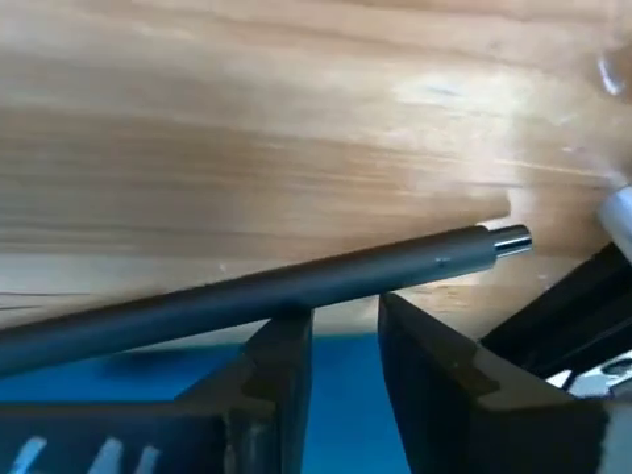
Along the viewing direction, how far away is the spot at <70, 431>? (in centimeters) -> 3.5
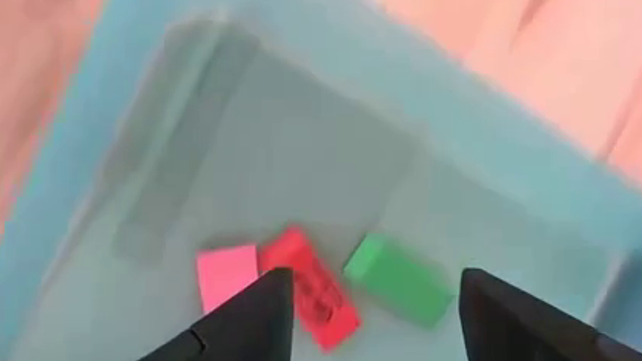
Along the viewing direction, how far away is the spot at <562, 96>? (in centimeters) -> 22.7
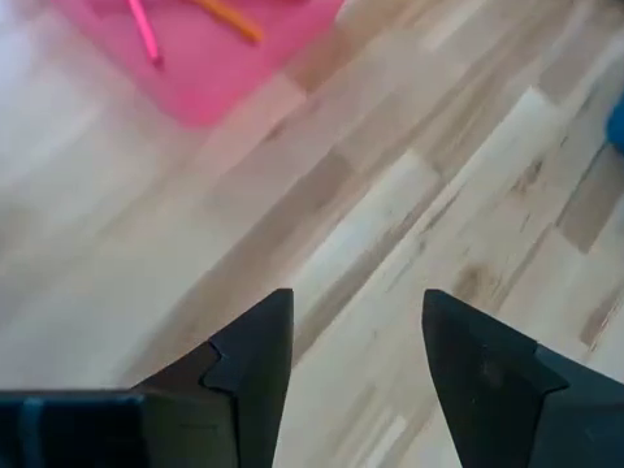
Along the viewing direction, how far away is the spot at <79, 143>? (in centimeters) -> 29.9
